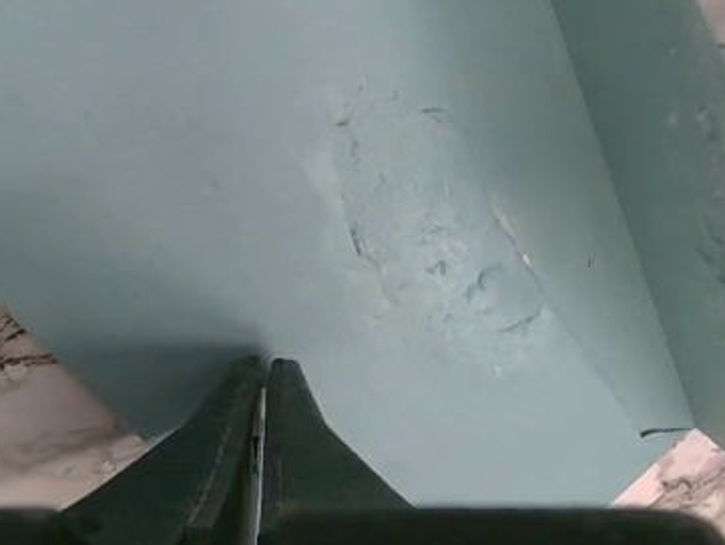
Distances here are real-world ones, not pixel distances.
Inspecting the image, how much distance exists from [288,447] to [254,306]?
0.165ft

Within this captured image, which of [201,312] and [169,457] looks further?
[201,312]

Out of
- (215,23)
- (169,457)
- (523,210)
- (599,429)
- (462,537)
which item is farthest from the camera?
(599,429)

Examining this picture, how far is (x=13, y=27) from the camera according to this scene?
0.356 feet

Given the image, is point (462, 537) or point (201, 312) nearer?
point (462, 537)

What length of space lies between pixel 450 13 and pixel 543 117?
30 mm

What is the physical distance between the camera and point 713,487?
25.9 cm

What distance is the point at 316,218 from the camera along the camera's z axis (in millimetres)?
144

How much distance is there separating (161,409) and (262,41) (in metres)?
0.069

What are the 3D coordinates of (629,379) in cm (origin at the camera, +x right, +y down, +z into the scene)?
(6.6, 2.7, 20.1)

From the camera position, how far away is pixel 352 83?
0.137 metres

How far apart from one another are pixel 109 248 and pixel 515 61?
82mm

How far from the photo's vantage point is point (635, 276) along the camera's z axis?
0.186m

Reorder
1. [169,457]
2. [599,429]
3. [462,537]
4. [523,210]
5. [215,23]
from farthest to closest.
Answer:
[599,429] > [523,210] > [215,23] > [169,457] > [462,537]

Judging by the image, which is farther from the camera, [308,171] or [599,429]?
[599,429]

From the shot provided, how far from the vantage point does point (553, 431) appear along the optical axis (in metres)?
0.197

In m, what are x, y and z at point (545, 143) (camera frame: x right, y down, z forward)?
(0.036, -0.026, 0.160)

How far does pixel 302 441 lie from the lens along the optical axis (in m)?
0.102

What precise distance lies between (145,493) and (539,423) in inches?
5.08

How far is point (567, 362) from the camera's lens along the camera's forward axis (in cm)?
18.9

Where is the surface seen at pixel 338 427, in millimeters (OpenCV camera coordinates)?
(-5, 33, 167)

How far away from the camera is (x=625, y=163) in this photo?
161 mm

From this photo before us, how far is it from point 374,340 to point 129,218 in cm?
5.8
